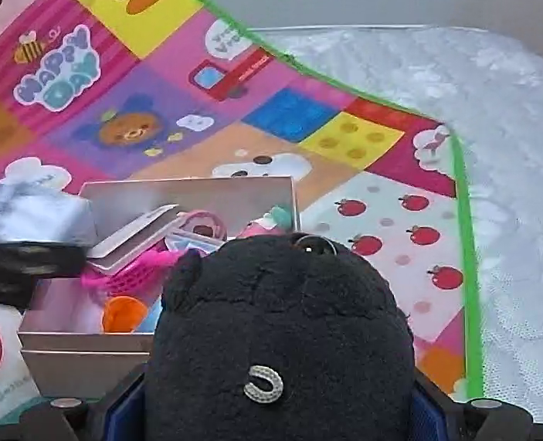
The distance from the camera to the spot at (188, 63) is 84cm.
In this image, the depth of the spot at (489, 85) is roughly 91cm.
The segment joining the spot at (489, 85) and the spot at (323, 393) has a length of 93cm.
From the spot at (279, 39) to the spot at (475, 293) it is 81cm.
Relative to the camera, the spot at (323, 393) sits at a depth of 10cm.
